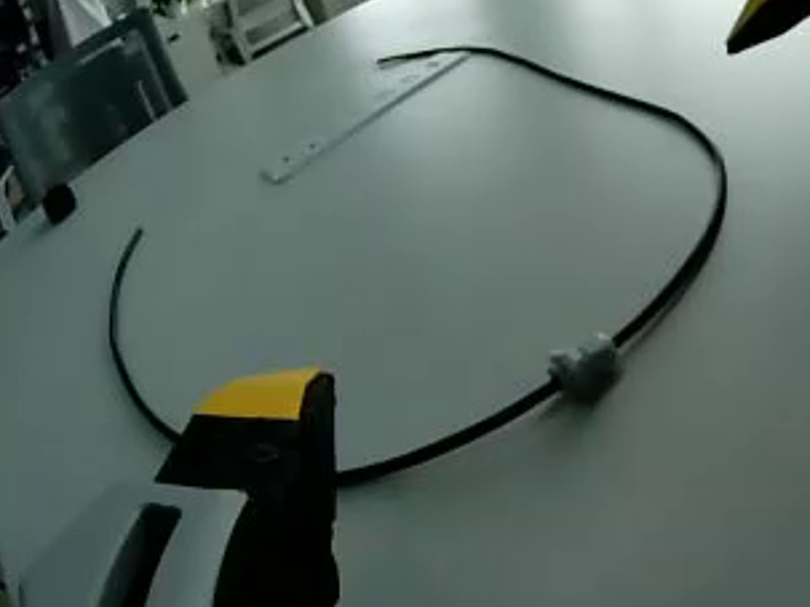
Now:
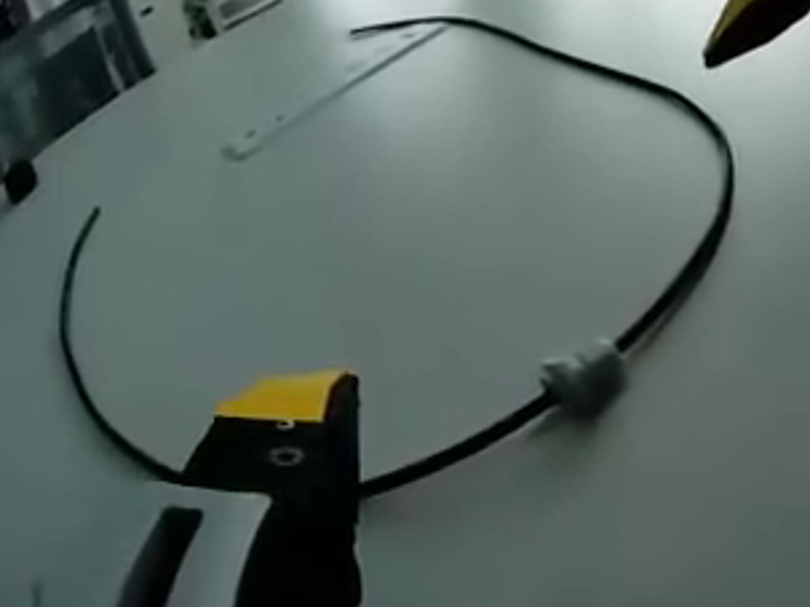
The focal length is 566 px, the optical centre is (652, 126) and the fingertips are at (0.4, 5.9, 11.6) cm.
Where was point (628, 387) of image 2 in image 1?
[624, 377]
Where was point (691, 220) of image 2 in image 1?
[686, 228]
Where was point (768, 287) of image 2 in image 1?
[764, 285]
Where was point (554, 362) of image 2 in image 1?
[559, 354]
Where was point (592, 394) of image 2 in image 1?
[591, 383]
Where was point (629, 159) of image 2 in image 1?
[636, 176]
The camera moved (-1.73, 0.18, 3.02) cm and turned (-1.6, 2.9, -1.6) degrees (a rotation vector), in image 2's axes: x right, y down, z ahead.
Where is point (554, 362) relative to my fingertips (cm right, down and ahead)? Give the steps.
Same point in image 1: (559, 354)
Lens distortion: large, but it has little effect on this depth
Without the rotation = (559, 354) rotated by (1.6, -2.9, 1.6) degrees = (524, 335)
Parallax in x = 524 - 554 = -30 px
Pixels from centre = 524 - 652 = -128 px
Depth = (focal length * move right - pixels from centre * move ahead) / parallax = (566 * (-1.73) - (-128) * 3.02) / (-30) = (-979.18 - (-386.56)) / (-30) = -592.62 / (-30) = 19.8 cm
Right of the camera ~ -3.7 cm
Down from the camera ~ 8.8 cm
From the fingertips = (right, down, depth) - fingertips = (-3.7, 8.8, 19.8) - (0.4, 5.9, 11.6) = (-4.1, 2.9, 8.2) cm
Between the fingers? no
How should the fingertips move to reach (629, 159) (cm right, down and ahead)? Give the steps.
Same point in image 1: (636, 176)
Lens distortion: small
Without the rotation = (636, 176) rotated by (1.6, -2.9, 1.6) degrees = (606, 159)
Parallax in x = 606 - 629 = -23 px
Pixels from centre = 606 - 652 = -46 px
Depth = (focal length * move right - pixels from centre * move ahead) / parallax = (566 * (-1.73) - (-46) * 3.02) / (-23) = (-979.18 - (-138.92)) / (-23) = -840.26 / (-23) = 36.5 cm
Right of the camera = (x - centre x) * depth / focal length = (629 - 652) * 36.5 / 566 = -1.5 cm
Down from the camera = (y - centre y) * depth / focal length = (159 - 126) * 36.5 / 566 = 2.1 cm
From the fingertips = (right, down, depth) - fingertips = (-1.5, 2.1, 36.5) - (0.4, 5.9, 11.6) = (-1.9, -3.8, 24.9) cm
Between the fingers? no
